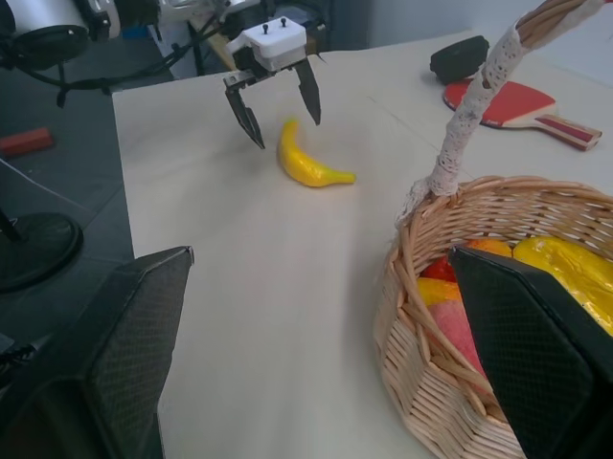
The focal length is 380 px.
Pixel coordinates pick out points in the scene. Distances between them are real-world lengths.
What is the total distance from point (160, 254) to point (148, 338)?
23 mm

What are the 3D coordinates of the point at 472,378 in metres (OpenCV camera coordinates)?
(0.080, 0.070, 0.174)

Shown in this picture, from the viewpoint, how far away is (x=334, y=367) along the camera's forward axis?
27.6 centimetres

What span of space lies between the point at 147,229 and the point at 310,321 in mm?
200

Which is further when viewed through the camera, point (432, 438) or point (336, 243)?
point (336, 243)

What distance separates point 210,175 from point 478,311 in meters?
0.401

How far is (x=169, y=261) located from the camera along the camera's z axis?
8.5 cm

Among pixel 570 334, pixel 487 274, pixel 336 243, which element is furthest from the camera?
pixel 336 243

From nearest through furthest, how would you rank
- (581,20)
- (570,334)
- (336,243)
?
(570,334), (581,20), (336,243)

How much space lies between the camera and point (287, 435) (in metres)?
0.243

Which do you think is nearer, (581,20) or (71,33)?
(581,20)

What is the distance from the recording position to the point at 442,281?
0.919ft

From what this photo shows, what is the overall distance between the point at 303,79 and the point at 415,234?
23.3 cm

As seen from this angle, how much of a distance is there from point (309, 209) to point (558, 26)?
10.42 inches

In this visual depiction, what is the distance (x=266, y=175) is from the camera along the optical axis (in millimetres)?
449

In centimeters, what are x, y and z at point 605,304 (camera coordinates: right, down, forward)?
(22.1, 5.6, 27.0)

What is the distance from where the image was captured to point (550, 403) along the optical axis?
0.063 meters

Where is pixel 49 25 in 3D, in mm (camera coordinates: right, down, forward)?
(-194, -156, 293)

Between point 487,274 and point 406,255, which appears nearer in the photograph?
point 487,274

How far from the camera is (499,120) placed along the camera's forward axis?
53.9 cm

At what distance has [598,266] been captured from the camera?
0.939 feet

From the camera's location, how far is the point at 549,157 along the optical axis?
48.8 centimetres
